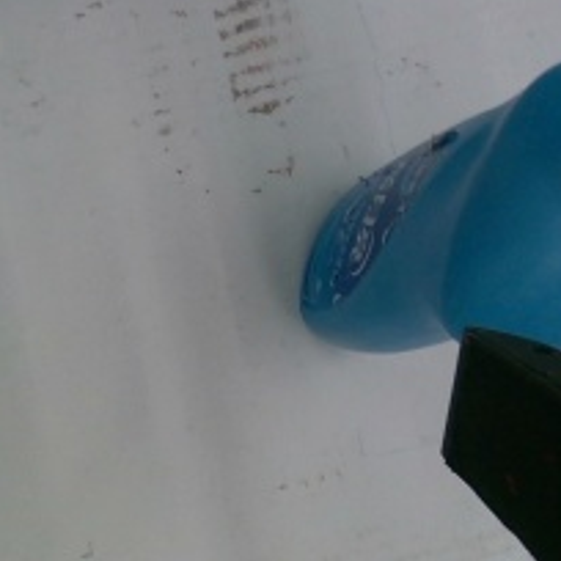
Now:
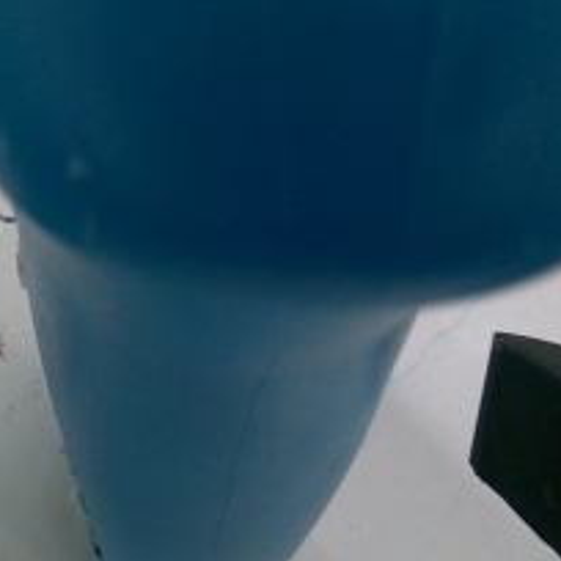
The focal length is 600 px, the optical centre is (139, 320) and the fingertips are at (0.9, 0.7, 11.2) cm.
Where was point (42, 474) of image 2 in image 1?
[287, 249]
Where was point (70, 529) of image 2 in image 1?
[288, 284]
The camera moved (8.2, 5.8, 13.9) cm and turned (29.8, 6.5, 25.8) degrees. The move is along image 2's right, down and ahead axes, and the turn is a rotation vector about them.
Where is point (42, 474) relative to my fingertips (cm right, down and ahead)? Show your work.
Same point in image 1: (287, 249)
Lens distortion: small
Corrected for the turn = (287, 249) rotated by (-29.8, -6.5, -25.8) degrees = (248, 516)
Shift in x = 248 - 42 = 206 px
Pixels from centre = 248 - 139 = 109 px
Depth = (focal length * move right - pixels from centre * move ahead) / shift = (600 * 8.2 - 109 * 13.9) / 206 = (4920 - 1515.1) / 206 = 3404.9 / 206 = 16.5 cm
Right of the camera = (x - centre x) * depth / focal length = (42 - 139) * 16.5 / 600 = -2.7 cm
Down from the camera = (y - centre y) * depth / focal length = (474 - 320) * 16.5 / 600 = 4.2 cm
Offset = (right, down, depth) - fingertips = (-2.7, 4.2, 16.5) - (0.9, 0.7, 11.2) = (-3.6, 3.5, 5.3) cm
Between the fingers? no
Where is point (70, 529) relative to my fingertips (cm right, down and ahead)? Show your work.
Same point in image 1: (288, 284)
Lens distortion: small
Corrected for the turn = (288, 284) rotated by (-29.8, -6.5, -25.8) degrees = (269, 549)
Shift in x = 269 - 70 = 199 px
Pixels from centre = 269 - 139 = 130 px
Depth = (focal length * move right - pixels from centre * move ahead) / shift = (600 * 8.2 - 130 * 13.9) / 199 = (4920 - 1807) / 199 = 3113 / 199 = 15.6 cm
Right of the camera = (x - centre x) * depth / focal length = (70 - 139) * 15.6 / 600 = -1.8 cm
Down from the camera = (y - centre y) * depth / focal length = (529 - 320) * 15.6 / 600 = 5.4 cm
Offset = (right, down, depth) - fingertips = (-1.8, 5.4, 15.6) - (0.9, 0.7, 11.2) = (-2.7, 4.7, 4.4) cm
Between the fingers? no
